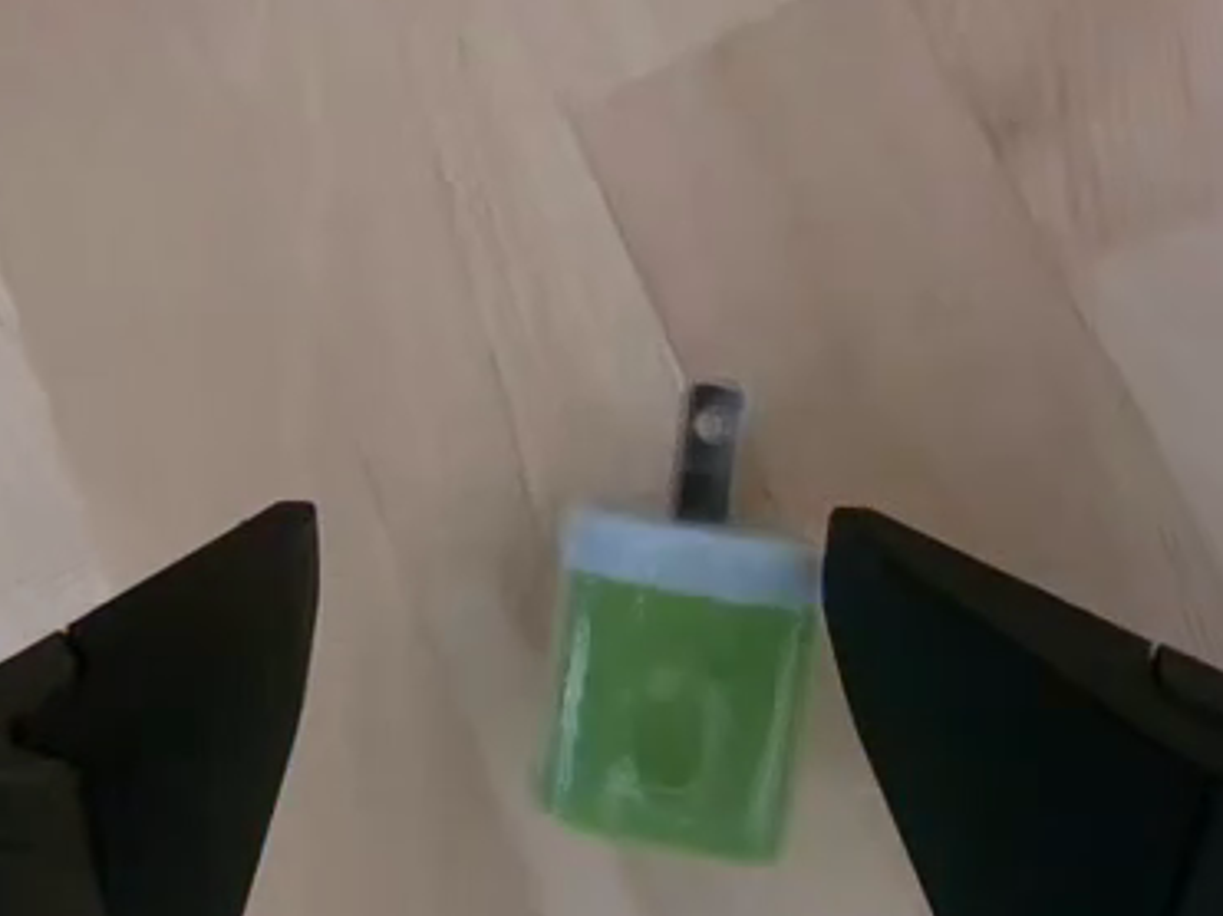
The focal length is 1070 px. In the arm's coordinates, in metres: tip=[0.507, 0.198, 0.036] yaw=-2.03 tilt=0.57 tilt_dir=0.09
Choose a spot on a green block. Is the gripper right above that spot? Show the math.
Green block: at (690, 598)
Where the gripper would land: (607, 541)
Error right in the image ~ 0.010 m
Error up in the image ~ -0.006 m
Image right, in the arm's axes = (cos(yaw), sin(yaw)) = (cos(-2.03), sin(-2.03)) = (-0.443, -0.896)
Image up, in the arm's axes = (-sin(yaw), cos(yaw)) = (0.896, -0.443)
Move = error right * image right + error up * image up = 0.010 * (-0.443, -0.896) + (-0.006) * (0.896, -0.443) = (-0.010, -0.006) m
Goal = tip + move = (0.507, 0.198) + (-0.010, -0.006) = (0.497, 0.192) m
Length of the move = sqrt((-0.010)**2 + (-0.006)**2) = 0.012 m
Lined up (within 0.02 m)? 0.012 < 0.02, so yes
